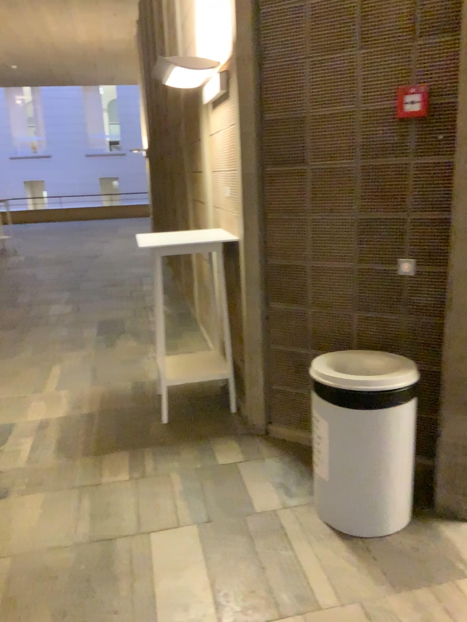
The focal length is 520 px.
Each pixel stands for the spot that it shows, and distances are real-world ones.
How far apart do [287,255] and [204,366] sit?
4.13 ft

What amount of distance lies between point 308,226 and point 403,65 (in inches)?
33.7

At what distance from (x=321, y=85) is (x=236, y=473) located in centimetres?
203

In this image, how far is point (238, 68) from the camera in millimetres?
2711

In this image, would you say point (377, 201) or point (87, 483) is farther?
point (87, 483)

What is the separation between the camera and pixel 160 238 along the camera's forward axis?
10.5 ft

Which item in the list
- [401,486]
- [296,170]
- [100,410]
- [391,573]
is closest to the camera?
[391,573]

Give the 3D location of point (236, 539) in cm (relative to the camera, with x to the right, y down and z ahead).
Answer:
(2, 103, 228)

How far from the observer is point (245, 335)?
307 centimetres

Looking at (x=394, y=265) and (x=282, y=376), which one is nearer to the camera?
(x=394, y=265)

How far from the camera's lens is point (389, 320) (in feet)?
8.68

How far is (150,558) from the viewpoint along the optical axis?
2186 millimetres

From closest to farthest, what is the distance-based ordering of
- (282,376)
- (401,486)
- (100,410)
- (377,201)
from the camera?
(401,486) < (377,201) < (282,376) < (100,410)

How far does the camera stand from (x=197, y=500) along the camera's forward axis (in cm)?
256

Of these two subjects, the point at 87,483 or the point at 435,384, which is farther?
the point at 87,483

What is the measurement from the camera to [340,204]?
263 centimetres

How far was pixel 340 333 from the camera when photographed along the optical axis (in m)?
2.81

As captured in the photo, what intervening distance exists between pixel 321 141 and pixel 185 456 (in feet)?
6.11

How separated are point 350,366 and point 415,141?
107cm

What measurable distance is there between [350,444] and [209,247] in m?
1.50

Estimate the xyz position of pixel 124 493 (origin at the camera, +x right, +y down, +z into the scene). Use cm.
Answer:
(-55, 96, 264)

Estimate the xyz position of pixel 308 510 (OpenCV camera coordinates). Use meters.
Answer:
(0.36, 0.97, 2.45)

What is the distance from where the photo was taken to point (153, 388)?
389 centimetres
